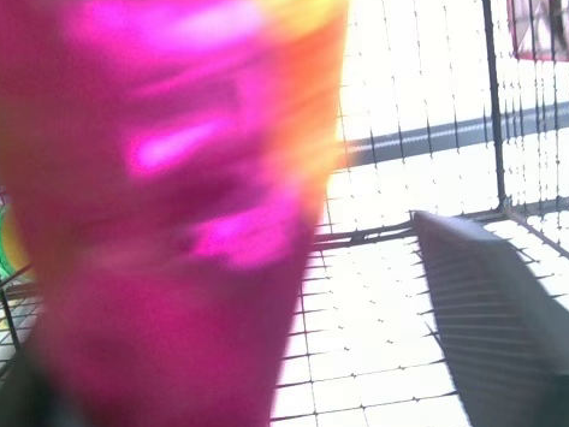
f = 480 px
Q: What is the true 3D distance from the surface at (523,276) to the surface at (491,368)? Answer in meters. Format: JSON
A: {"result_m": 0.016}
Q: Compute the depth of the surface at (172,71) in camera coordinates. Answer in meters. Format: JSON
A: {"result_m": 0.077}
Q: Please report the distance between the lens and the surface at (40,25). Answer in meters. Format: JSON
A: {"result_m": 0.075}
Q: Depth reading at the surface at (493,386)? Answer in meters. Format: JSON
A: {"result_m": 0.079}
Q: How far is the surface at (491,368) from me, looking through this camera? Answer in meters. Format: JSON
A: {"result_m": 0.080}
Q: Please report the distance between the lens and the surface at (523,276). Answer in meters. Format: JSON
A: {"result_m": 0.078}
